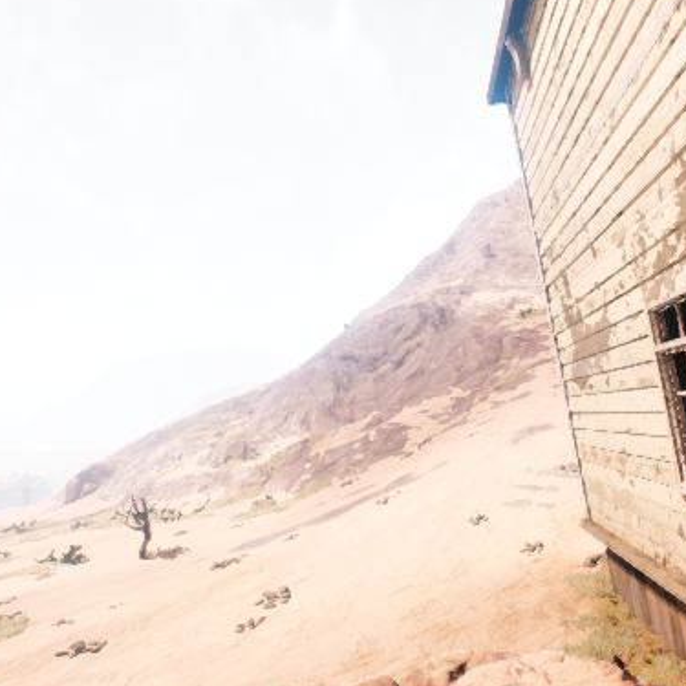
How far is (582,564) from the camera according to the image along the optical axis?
8687 mm

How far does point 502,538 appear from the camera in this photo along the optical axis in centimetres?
1102

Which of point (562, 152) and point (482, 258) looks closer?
point (562, 152)

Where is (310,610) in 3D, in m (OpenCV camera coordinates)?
(-0.50, 4.38, 9.42)

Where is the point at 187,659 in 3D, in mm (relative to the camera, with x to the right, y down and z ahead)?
(-2162, 4511, 8357)

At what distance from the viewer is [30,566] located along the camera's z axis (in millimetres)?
20935

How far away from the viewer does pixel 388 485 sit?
16927mm

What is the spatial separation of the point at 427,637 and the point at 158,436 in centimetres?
5563

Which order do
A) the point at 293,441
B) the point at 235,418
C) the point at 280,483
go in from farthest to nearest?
the point at 235,418 → the point at 293,441 → the point at 280,483

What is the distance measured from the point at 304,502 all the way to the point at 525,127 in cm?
1770

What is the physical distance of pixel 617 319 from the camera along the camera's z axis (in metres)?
5.24

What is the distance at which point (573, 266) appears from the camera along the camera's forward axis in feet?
21.1

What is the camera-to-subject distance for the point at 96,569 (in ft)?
56.9

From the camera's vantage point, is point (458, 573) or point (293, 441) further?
point (293, 441)

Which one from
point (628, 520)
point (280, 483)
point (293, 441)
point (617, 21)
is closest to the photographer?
point (617, 21)

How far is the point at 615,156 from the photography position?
4.73m

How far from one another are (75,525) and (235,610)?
24682 millimetres

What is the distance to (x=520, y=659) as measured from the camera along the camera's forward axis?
2.27m

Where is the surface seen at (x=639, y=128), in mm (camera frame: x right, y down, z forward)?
(2226, -1592, 4242)

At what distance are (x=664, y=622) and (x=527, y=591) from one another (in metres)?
2.80

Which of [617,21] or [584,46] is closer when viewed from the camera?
[617,21]

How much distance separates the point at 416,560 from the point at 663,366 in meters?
7.58

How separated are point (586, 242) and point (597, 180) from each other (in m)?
0.76
